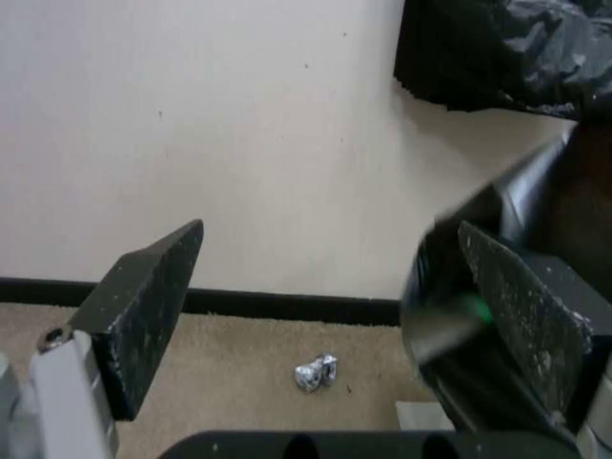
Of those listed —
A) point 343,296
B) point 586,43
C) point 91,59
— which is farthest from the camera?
point 343,296

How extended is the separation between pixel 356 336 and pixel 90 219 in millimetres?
622

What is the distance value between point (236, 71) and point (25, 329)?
645mm

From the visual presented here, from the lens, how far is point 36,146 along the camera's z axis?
2.042 ft

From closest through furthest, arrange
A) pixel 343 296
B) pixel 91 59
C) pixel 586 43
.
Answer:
pixel 586 43 < pixel 91 59 < pixel 343 296

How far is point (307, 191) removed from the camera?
0.639 meters

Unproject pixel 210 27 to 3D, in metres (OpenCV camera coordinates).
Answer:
(-0.167, -0.268, 0.538)

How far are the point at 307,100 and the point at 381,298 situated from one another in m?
0.375

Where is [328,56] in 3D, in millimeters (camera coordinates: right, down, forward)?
(40, -234, 550)

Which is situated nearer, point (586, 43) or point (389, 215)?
point (586, 43)

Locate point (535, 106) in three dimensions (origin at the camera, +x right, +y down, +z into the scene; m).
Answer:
(0.336, -0.138, 0.452)

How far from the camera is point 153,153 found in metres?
0.618

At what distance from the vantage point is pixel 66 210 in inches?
26.32

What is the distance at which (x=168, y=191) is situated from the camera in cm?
64.6

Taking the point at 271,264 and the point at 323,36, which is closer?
the point at 323,36

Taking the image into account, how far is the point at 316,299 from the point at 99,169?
1.653 ft

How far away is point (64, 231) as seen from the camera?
687mm

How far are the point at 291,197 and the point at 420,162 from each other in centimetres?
26.1

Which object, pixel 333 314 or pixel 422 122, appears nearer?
pixel 422 122

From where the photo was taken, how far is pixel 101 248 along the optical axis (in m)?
0.700

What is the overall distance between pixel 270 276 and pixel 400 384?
325 mm

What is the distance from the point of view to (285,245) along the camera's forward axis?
0.683 m

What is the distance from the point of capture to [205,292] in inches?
28.46
